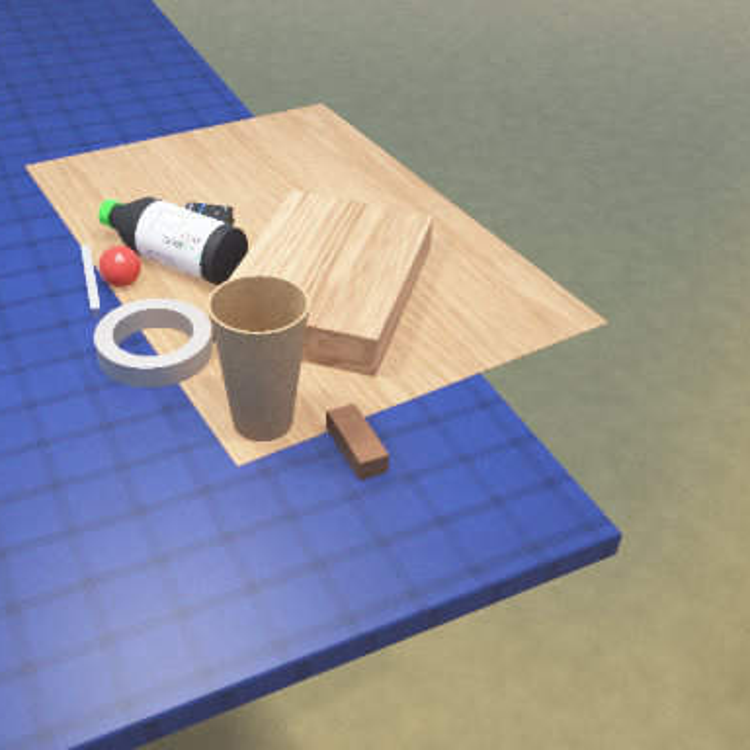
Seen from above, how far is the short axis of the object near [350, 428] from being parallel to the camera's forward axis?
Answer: ~65 degrees
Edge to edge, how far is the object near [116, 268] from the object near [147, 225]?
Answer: ~1.1 centimetres
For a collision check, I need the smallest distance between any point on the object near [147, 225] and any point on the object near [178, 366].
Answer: ~4.9 centimetres
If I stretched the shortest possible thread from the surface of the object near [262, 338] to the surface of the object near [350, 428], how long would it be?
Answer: ~2.8 centimetres
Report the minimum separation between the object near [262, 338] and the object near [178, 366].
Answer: ~6.2 centimetres
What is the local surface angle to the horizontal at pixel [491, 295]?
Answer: ~0 degrees
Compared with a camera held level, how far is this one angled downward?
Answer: ~40 degrees
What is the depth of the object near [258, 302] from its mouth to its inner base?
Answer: ~12.3 centimetres
